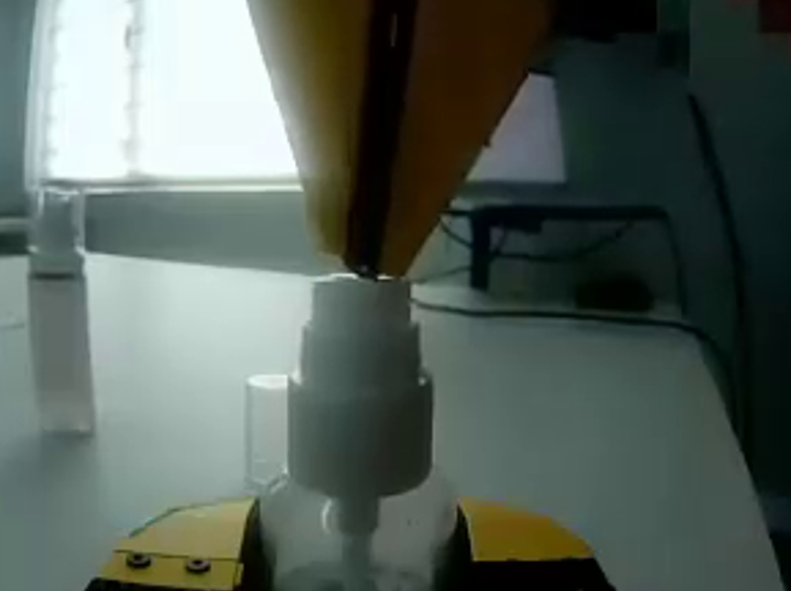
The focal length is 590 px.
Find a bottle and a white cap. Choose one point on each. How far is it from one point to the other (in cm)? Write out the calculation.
Bottle: pixel (359, 515), depth ≈ 8.2 cm
White cap: pixel (359, 387), depth ≈ 8.2 cm
Gap in the image plane ≈ 2.0 cm
Depth gap = 8.2 − 8.2 = 0.0 cm
Distance = √(gap in the image plane² + depth gap²) = √(2.0² + 0.0²) = 2.0 cm
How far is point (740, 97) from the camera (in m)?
0.859
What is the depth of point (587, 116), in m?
1.038
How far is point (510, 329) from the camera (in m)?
0.544
